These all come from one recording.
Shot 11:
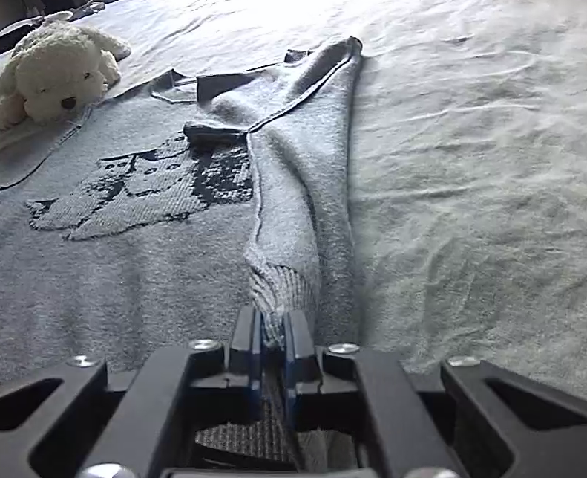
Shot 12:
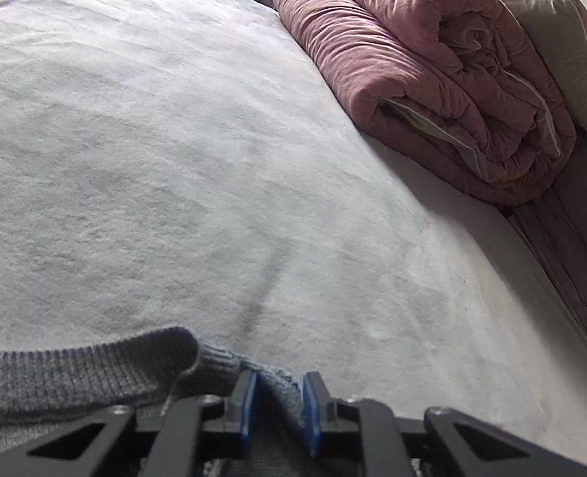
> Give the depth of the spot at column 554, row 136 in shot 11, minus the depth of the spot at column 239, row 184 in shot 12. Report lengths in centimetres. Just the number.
10
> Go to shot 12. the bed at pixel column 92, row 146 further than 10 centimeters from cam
Yes
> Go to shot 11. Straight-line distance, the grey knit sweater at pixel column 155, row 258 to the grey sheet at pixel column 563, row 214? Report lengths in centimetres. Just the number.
25
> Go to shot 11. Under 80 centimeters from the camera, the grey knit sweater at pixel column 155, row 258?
Yes
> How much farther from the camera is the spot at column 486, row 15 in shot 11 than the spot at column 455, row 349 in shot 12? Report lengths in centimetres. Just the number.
32
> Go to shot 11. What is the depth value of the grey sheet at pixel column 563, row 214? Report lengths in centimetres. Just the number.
30
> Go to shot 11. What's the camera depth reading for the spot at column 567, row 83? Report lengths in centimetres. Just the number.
43
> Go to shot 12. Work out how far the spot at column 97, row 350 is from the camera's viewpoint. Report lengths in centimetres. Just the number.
12
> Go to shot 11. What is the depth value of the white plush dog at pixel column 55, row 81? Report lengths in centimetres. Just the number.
66
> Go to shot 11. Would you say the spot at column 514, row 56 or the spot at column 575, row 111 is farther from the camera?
spot at column 514, row 56
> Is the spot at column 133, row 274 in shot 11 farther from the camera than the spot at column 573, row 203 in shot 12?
No
